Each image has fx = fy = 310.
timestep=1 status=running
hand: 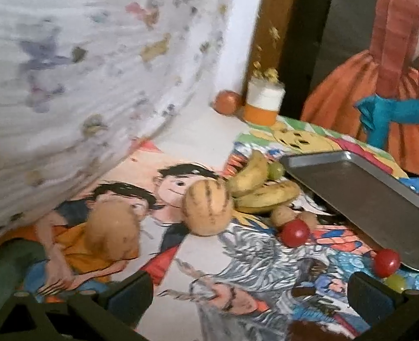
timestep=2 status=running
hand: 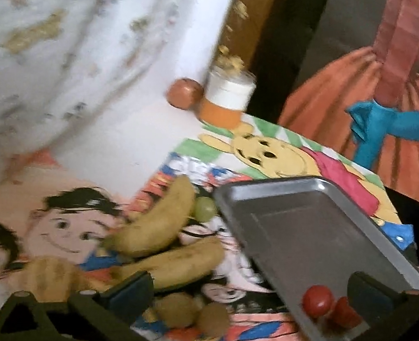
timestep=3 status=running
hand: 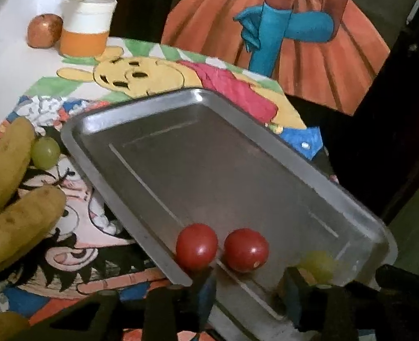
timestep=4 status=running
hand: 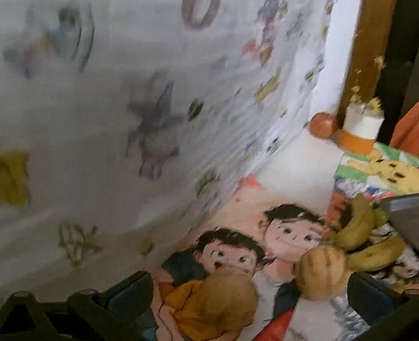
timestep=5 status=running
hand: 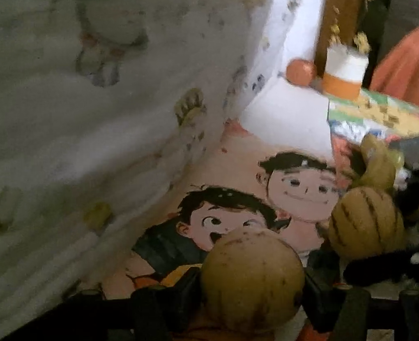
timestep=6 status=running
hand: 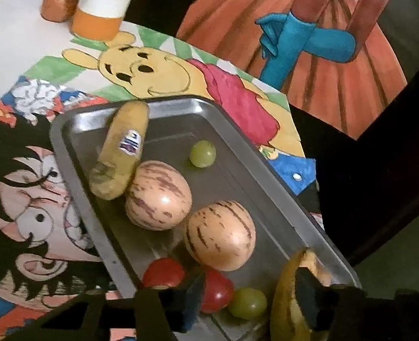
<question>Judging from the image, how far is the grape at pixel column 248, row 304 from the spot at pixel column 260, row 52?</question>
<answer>635 mm.</answer>
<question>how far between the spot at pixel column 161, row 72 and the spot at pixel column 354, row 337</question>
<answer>406 mm.</answer>
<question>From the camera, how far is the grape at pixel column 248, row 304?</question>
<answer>192 mm.</answer>
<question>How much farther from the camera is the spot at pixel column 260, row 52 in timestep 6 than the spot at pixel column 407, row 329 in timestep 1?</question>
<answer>637 mm.</answer>
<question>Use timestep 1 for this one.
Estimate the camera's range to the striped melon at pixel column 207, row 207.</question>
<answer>268 mm.</answer>
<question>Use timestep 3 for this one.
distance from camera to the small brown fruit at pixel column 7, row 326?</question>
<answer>107 mm.</answer>
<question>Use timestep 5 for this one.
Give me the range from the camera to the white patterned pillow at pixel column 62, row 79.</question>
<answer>85 mm.</answer>
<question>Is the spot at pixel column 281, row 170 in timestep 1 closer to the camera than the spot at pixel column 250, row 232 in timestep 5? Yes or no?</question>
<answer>No.</answer>
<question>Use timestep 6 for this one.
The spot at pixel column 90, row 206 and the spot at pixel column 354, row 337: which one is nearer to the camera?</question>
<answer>The spot at pixel column 354, row 337.</answer>
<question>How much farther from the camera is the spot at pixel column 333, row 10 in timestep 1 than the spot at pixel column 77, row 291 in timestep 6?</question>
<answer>603 mm.</answer>
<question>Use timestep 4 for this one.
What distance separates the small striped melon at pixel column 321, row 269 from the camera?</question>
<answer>237 mm.</answer>
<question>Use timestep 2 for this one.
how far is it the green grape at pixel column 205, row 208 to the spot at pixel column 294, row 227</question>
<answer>111 mm.</answer>
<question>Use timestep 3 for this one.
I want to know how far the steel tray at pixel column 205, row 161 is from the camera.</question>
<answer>284 mm.</answer>
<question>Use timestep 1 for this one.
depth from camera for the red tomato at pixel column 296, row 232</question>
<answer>288 mm.</answer>
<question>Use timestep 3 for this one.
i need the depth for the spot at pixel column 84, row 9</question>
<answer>365 mm.</answer>
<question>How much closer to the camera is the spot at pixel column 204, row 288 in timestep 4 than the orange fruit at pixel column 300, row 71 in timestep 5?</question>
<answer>331 mm.</answer>
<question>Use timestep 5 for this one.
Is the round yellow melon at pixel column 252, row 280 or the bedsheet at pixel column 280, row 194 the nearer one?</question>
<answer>The round yellow melon.</answer>
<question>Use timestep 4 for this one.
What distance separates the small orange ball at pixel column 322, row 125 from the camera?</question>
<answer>631 mm.</answer>
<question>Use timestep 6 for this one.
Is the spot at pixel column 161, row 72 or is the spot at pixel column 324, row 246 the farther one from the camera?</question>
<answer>The spot at pixel column 161, row 72.</answer>
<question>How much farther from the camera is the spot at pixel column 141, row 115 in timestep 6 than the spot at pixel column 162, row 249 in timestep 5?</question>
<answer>89 mm.</answer>
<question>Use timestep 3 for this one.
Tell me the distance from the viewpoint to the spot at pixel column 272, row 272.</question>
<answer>204 mm.</answer>
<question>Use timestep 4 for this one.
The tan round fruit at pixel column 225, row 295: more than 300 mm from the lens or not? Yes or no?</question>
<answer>No.</answer>
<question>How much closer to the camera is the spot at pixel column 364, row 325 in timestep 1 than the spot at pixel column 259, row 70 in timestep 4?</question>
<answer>85 mm.</answer>
